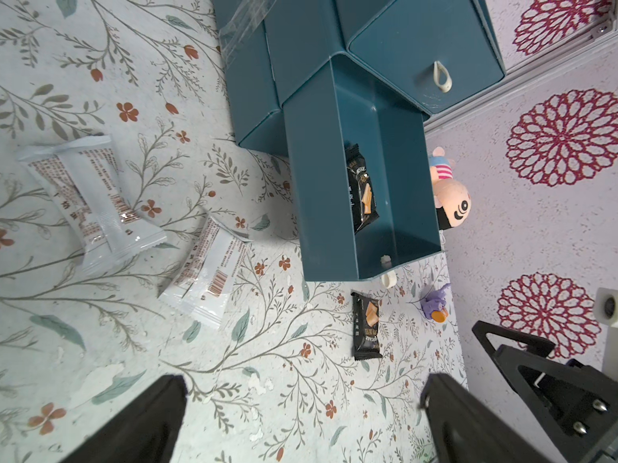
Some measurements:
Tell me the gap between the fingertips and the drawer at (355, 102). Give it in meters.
About 0.312 meters straight-line.
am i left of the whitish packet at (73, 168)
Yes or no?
no
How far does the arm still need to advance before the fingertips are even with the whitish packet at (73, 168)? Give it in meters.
0.113 meters in the pointing direction.
